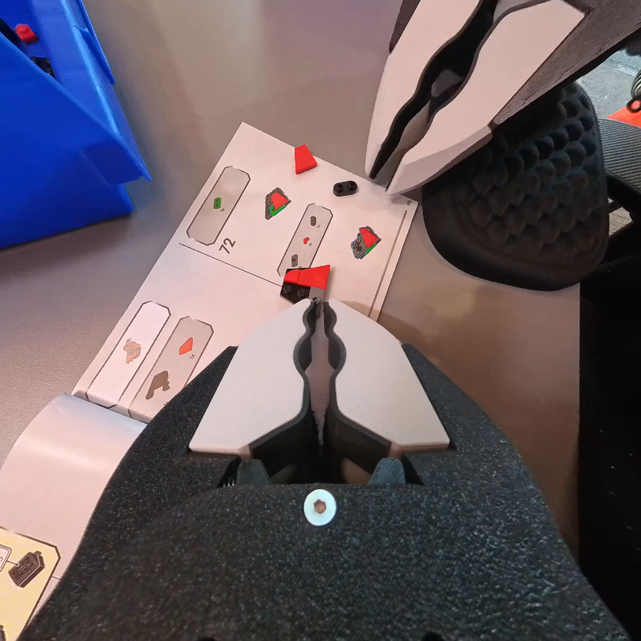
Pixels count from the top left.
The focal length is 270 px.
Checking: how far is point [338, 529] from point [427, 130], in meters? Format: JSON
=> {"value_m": 0.169}
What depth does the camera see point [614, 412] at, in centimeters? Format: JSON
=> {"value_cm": 15.6}
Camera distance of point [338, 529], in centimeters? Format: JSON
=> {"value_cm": 4.7}
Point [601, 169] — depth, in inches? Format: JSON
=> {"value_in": 7.3}
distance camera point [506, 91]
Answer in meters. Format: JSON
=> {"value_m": 0.118}
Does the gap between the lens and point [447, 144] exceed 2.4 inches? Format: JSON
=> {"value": true}
